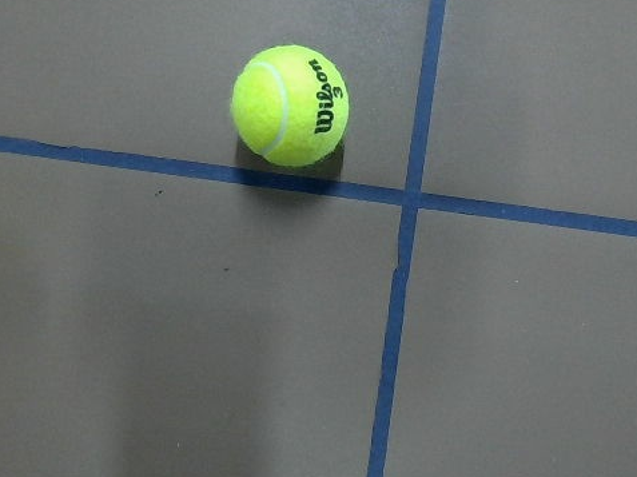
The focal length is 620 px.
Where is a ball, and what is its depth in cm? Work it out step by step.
Position in the image: (290, 94)
Endpoints: (290, 44), (290, 166)
Apparent size = 166 − 44 = 122 px
Real size ≈ 6.7 cm
Depth = focal length × real size / apparent size = 620 × 6.7 / 122 = 34.0 cm
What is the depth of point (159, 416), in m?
0.383
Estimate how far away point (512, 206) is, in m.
0.391
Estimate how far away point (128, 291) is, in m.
0.387
